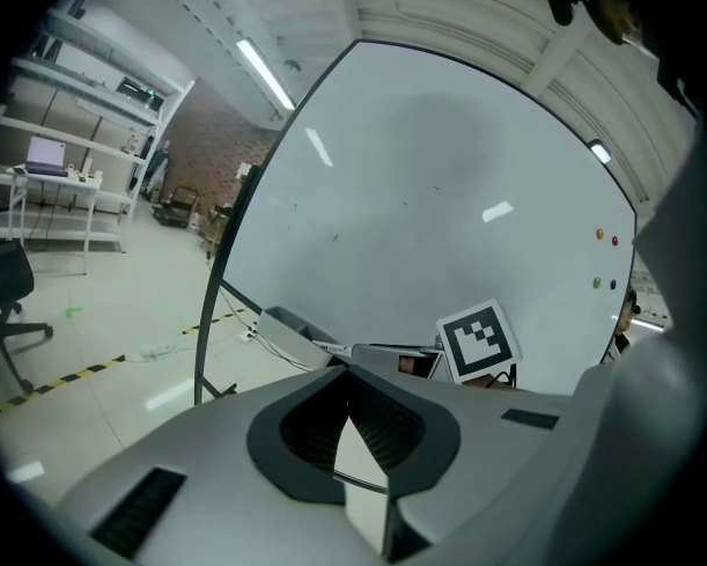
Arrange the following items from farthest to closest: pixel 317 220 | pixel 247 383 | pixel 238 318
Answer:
pixel 238 318, pixel 247 383, pixel 317 220

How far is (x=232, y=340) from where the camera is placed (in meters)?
1.262

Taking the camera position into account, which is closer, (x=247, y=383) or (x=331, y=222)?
(x=331, y=222)

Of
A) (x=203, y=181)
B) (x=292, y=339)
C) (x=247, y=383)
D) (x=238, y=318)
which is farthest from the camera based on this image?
(x=203, y=181)

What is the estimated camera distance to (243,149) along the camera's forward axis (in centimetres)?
240.9

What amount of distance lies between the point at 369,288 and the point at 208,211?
375.5 centimetres

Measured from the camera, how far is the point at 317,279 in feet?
1.209

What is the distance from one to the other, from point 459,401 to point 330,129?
500 mm

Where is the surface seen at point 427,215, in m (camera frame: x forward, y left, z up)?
(0.312, -0.145, 0.130)

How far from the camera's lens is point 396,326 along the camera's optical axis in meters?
0.347

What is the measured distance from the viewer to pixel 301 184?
0.353 m

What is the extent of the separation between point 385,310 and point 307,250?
0.687 ft

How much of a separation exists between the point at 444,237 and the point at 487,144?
252 millimetres

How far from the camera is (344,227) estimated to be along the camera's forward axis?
34.6 centimetres

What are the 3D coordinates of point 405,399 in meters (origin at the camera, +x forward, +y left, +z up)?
(0.062, -0.021, -0.048)

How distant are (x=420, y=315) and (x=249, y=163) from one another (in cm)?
360.6

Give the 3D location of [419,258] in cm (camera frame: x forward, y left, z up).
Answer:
(32.4, -12.8, 4.7)

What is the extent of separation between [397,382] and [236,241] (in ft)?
1.596

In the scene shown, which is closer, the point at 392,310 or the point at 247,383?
the point at 392,310

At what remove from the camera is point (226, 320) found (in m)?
1.422

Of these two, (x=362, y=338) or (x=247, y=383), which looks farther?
(x=247, y=383)

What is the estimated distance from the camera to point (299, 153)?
0.346 meters

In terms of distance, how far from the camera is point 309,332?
37.6cm
